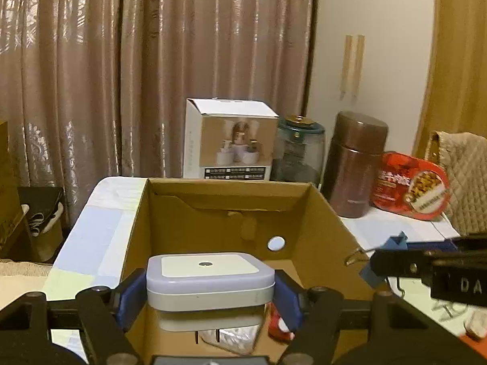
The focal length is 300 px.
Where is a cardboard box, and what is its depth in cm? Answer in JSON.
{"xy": [228, 136], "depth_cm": 47.1}
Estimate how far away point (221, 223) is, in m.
0.39
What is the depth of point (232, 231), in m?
0.40
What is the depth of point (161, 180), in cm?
36.2
